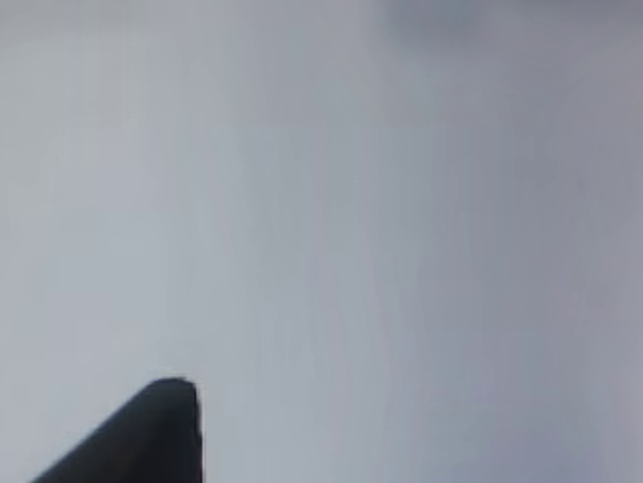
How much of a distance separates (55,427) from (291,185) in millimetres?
87

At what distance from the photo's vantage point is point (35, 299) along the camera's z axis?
26.2 cm

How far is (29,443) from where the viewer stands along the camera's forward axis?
0.269 meters

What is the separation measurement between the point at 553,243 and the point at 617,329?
3.3cm

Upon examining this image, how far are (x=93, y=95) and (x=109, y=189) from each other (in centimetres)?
2.4

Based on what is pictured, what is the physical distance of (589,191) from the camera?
270mm

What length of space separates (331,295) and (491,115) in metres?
0.065

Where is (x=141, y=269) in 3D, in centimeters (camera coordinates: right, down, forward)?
(-4.6, 0.7, 26.2)

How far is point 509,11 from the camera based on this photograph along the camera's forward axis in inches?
10.16

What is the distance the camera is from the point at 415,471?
281mm

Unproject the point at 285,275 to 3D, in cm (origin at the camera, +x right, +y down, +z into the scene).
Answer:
(-0.9, 0.9, 26.6)

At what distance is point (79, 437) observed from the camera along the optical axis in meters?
0.270

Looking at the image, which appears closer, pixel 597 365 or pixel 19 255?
pixel 19 255

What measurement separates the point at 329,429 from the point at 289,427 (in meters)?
0.011

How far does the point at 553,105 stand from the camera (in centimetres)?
26.4

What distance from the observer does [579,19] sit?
0.854 feet

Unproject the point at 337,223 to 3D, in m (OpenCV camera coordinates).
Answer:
(0.004, -0.005, 0.265)

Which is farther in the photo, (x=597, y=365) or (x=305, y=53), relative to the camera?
(x=597, y=365)

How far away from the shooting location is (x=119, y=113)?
254 millimetres
